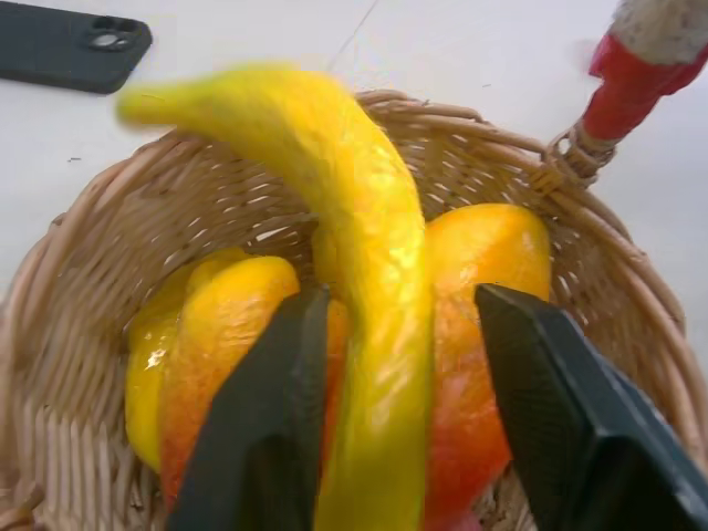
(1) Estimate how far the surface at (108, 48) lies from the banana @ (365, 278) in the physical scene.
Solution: The distance is about 344 mm.
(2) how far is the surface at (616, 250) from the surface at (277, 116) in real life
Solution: About 120 mm apart.
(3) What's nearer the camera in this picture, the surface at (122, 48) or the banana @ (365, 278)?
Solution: Should be the banana @ (365, 278).
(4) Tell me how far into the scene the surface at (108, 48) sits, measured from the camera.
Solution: Roughly 339 mm from the viewpoint.
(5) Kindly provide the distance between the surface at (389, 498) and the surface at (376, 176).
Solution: It's about 81 mm.
